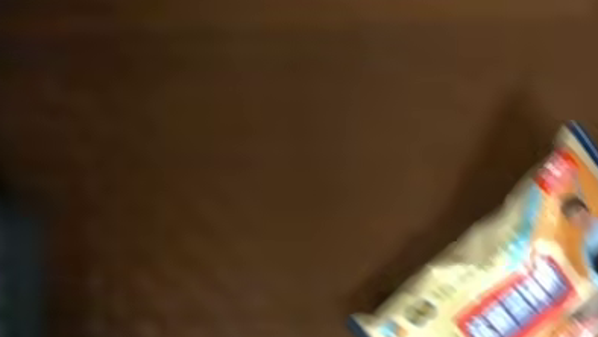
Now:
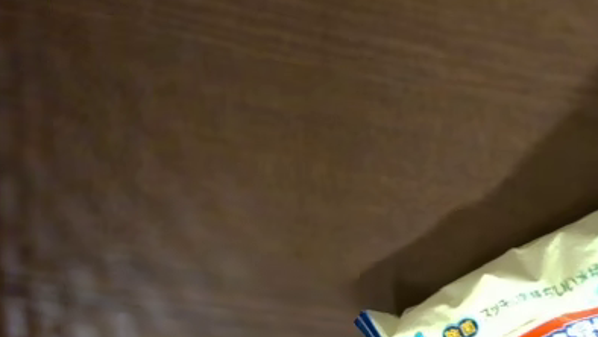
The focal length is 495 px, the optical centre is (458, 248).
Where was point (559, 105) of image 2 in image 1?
[470, 145]
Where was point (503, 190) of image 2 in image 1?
[442, 211]
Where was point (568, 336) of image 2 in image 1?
[500, 302]
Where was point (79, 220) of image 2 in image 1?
[144, 287]
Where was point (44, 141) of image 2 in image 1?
[120, 234]
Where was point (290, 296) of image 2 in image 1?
[299, 319]
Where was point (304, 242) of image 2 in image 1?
[304, 275]
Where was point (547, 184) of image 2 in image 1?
[473, 201]
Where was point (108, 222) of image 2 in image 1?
[164, 285]
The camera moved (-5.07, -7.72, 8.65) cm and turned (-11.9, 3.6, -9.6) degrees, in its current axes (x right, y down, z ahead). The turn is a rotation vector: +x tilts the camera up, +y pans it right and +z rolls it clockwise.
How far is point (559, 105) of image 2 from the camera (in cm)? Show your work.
Same point in image 1: (470, 145)
Lens distortion: small
Without the rotation = (470, 145) rotated by (11.9, -3.6, 9.6) degrees = (466, 33)
Shift in x = 466 - 559 = -93 px
Pixels from centre = 466 - 458 = 8 px
Depth = (focal length * move right - pixels from centre * move ahead) / shift = (495 * (-5.07) - 8 * 8.65) / (-93) = (-2509.65 - 69.2) / (-93) = -2578.85 / (-93) = 27.7 cm
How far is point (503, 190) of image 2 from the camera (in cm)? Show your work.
Same point in image 1: (442, 211)
Lens distortion: small
Without the rotation = (442, 211) rotated by (11.9, -3.6, 9.6) degrees = (425, 100)
Shift in y = 100 - 190 = -90 px
Pixels from centre = 100 - 248 = -148 px
Depth = (focal length * move down - pixels from centre * move ahead) / shift = (495 * (-7.72) - (-148) * 8.65) / (-90) = (-3821.4 - (-1280.2)) / (-90) = -2541.2 / (-90) = 28.2 cm
